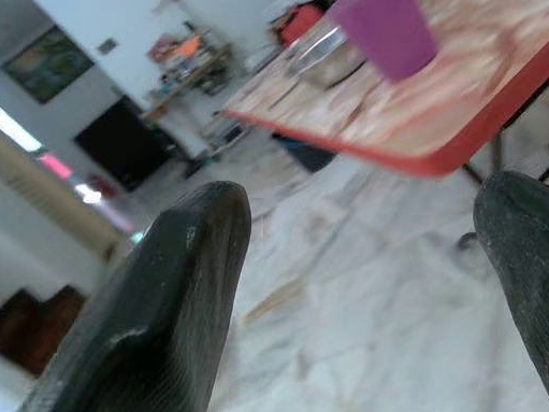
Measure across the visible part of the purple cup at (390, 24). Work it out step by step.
Actual size ≈ 6.2 cm
Opposite edges: (362, 49), (418, 1)
Size in the image = sqrt((418 - 362)^2 + (49 - 1)^2) = 74 px
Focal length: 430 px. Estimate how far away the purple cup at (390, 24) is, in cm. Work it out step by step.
Distance from the camera = focal length * actual size / size in the image = 430 * 6.2 / 74 = 36.0 cm
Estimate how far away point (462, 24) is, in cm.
39.4
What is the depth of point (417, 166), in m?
0.262
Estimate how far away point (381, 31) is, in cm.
34.9
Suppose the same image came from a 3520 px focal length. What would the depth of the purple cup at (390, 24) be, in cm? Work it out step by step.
Distance from the camera = focal length * actual size / size in the image = 3520 * 6.2 / 74 = 294.9 cm
